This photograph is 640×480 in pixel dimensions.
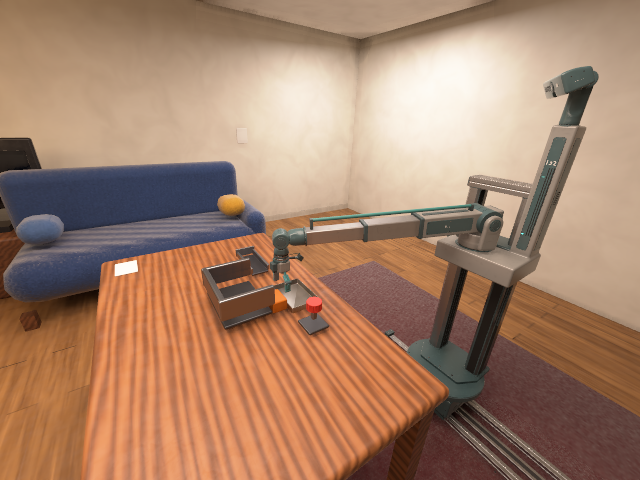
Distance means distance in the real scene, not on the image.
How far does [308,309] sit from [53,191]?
2670 millimetres

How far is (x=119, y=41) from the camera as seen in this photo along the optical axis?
2.878m

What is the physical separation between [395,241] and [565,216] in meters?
1.837

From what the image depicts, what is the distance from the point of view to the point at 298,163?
4491 millimetres

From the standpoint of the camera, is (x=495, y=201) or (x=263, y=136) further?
(x=263, y=136)

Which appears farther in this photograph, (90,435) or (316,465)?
(90,435)

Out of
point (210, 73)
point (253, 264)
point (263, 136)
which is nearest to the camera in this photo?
point (253, 264)

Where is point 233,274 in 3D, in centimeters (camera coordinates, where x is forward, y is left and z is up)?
(130.0, 40.1, -16.0)

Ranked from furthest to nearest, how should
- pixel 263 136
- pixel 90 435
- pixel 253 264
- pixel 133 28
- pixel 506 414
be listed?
pixel 263 136 > pixel 133 28 > pixel 506 414 > pixel 253 264 > pixel 90 435

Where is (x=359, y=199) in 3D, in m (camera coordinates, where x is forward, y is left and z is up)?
(5.060, -0.712, 0.730)

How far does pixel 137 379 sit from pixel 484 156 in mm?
3587

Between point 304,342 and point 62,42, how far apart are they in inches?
144.39

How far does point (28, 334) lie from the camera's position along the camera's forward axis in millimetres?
2098

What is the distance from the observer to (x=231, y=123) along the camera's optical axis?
373.7cm

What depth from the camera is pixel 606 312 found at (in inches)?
99.77

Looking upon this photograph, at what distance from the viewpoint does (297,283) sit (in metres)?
1.399

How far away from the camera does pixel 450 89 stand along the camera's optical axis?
130.81 inches

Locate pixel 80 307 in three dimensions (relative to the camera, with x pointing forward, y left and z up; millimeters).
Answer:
(2405, 2051, -578)

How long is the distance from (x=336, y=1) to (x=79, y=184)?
10.180 ft

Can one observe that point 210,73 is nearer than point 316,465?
No

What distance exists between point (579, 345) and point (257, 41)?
4.592 meters

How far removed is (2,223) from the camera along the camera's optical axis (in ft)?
8.184

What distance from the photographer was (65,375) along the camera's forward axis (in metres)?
1.789
